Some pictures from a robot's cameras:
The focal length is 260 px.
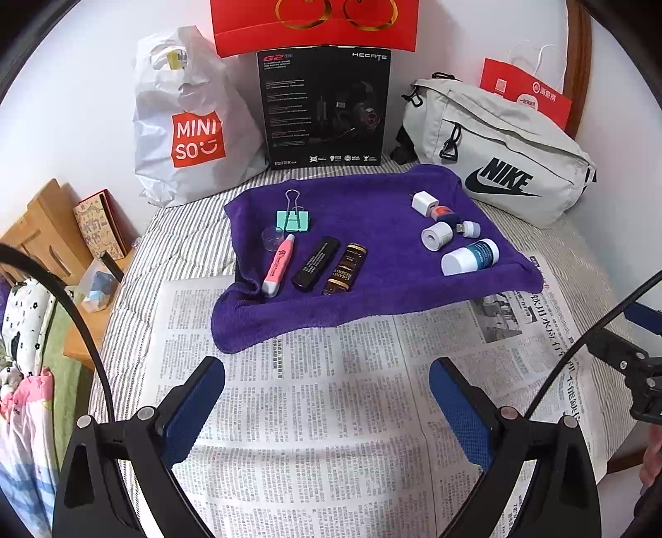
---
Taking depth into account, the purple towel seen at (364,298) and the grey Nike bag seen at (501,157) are 340 mm apart.
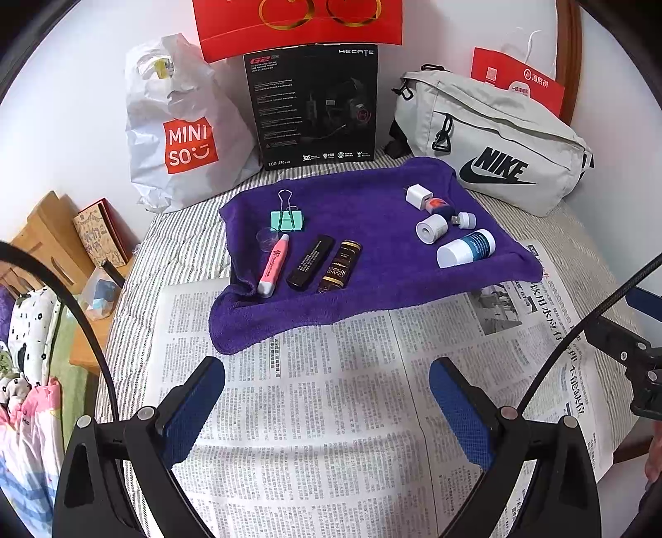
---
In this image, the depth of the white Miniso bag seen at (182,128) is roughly 269 mm.
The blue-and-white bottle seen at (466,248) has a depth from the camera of 246 mm.
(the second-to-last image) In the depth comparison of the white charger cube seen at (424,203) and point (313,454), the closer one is point (313,454).
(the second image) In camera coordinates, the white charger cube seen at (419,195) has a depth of 322 mm.
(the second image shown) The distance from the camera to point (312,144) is 401 mm.
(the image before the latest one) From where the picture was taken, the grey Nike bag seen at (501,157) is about 300 mm away.
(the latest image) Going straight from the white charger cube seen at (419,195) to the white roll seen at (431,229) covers 74 mm.
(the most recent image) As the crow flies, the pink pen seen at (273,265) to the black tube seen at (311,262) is 43 mm.
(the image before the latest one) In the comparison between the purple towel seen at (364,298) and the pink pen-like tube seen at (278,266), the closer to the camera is the purple towel.
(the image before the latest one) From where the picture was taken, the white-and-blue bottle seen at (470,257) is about 247 mm away.
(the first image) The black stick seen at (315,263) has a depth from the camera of 276 mm.
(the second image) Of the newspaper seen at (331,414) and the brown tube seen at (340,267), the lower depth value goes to the newspaper.
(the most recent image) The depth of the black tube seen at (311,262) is 277 mm.
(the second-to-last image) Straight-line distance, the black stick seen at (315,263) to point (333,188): 140 mm.
